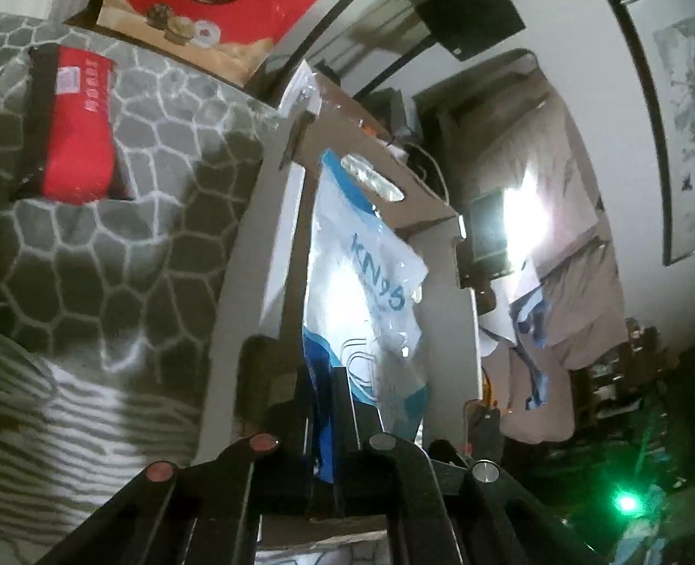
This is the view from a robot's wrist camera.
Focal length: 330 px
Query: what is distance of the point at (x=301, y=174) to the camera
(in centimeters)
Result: 16.2 cm
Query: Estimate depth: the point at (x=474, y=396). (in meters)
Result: 0.226 m
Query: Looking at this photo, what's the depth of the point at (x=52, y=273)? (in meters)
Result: 0.114 m
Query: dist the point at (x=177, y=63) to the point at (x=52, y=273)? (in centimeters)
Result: 19.5 cm
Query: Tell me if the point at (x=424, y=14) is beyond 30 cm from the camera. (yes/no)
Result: yes
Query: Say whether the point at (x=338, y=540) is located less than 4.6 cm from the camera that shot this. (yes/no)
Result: no
